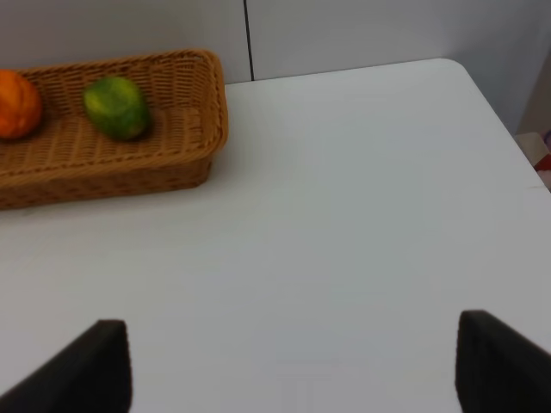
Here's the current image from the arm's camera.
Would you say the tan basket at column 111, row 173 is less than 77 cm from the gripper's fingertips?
yes
